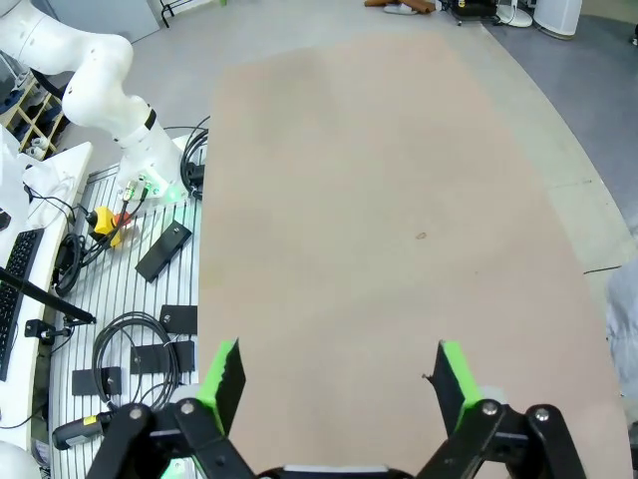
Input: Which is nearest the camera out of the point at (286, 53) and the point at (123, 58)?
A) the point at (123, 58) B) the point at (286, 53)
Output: A
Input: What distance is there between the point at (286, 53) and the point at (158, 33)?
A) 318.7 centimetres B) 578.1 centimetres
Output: A
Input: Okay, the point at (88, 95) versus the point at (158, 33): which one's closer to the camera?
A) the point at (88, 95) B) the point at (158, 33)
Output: A
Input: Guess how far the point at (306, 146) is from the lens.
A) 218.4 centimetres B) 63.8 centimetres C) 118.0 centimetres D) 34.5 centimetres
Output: B
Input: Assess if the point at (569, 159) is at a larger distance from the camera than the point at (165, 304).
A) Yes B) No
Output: A
